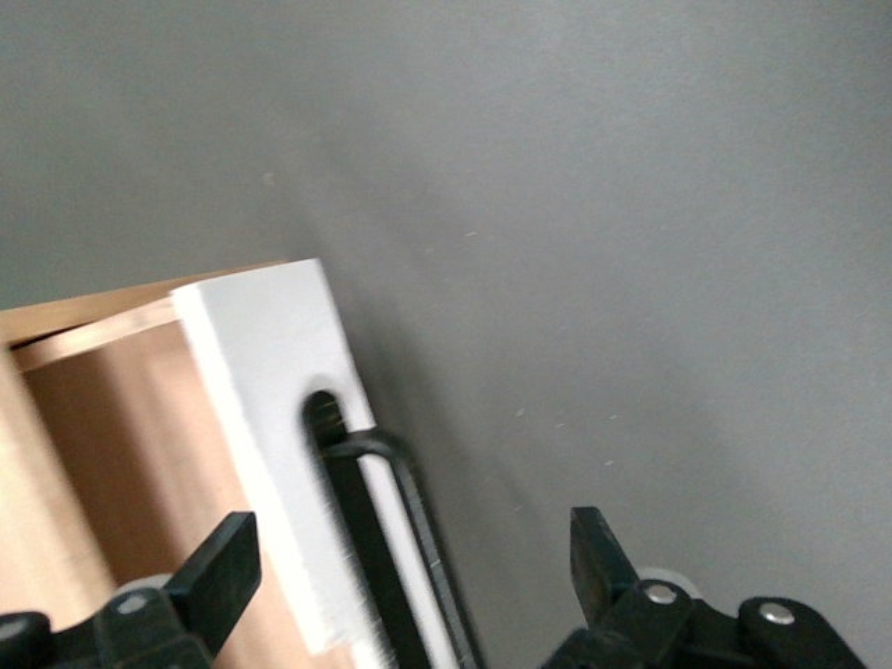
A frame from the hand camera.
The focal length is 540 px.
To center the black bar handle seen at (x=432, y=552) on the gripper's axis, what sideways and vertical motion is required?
Right 0.003 m / down 0.027 m.
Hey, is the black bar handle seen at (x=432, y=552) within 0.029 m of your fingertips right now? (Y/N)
N.
